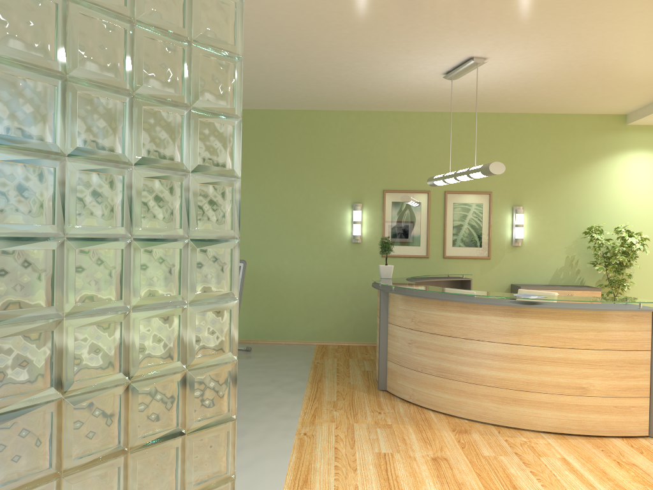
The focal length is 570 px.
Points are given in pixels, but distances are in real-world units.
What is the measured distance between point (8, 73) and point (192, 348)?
0.90 meters

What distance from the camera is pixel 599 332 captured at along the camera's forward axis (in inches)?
183

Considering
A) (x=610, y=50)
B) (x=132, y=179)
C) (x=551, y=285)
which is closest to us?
(x=132, y=179)

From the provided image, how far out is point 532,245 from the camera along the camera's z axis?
837cm

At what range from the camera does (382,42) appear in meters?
5.46

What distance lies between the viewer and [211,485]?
181 cm

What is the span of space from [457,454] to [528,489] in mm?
657

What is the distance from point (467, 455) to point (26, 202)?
3781 mm

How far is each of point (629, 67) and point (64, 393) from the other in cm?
650

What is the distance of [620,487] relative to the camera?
3740 mm

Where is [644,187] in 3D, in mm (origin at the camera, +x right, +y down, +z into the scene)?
(4675, -849, 8316)

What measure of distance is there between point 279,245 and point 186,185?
6760mm

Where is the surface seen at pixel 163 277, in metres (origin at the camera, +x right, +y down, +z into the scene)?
(-0.48, 0.09, 1.66)

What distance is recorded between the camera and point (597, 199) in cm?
834

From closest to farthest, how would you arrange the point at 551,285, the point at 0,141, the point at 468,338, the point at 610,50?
the point at 0,141
the point at 468,338
the point at 610,50
the point at 551,285

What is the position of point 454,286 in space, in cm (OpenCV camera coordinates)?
(183, 59, 805)

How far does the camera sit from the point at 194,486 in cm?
176

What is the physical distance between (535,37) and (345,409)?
153 inches

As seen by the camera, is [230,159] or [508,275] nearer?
[230,159]

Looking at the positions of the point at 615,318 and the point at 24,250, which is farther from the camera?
the point at 615,318

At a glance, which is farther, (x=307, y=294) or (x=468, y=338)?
(x=307, y=294)

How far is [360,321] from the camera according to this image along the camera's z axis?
27.7 ft

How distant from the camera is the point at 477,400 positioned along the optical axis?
4.99m
